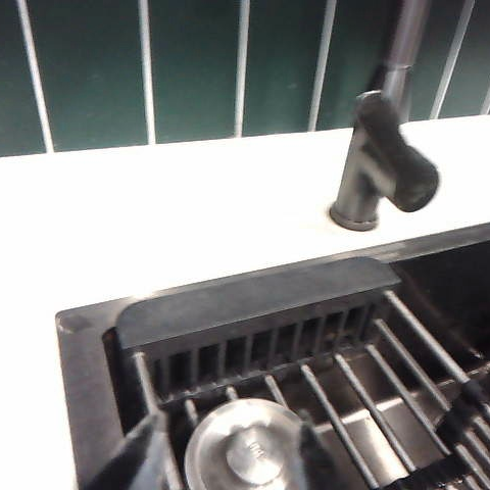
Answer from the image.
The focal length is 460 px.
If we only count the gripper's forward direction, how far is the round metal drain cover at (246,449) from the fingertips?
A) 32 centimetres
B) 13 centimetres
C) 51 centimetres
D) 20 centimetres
B
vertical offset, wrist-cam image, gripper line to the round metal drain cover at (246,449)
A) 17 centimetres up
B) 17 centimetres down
B
